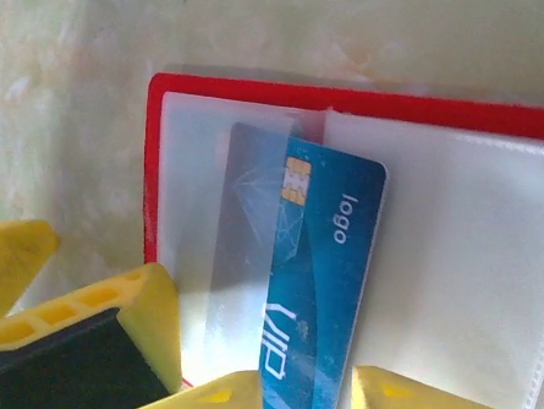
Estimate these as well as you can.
**Question:** Which has the larger depth value, pixel (x=166, y=33) or pixel (x=121, y=232)?
**Answer:** pixel (x=121, y=232)

**Question:** Compare the depth of pixel (x=42, y=136) and pixel (x=154, y=14); which is closer to the camera?
**Answer:** pixel (x=154, y=14)

**Question:** Which has the lower depth value, pixel (x=328, y=278) or pixel (x=66, y=169)?
**Answer:** pixel (x=328, y=278)

**Question:** Compute the depth of pixel (x=108, y=399) in camera coordinates. [mm] Leave out the unit.
**Answer:** 122

**Question:** How far are pixel (x=166, y=33) and pixel (x=42, y=136) from each other (mm)? Leave out the unit.
**Answer:** 102

**Question:** Based on this photo, what's the distance between pixel (x=66, y=169) and pixel (x=108, y=399) (mm)? Leave out the unit.
**Answer:** 129

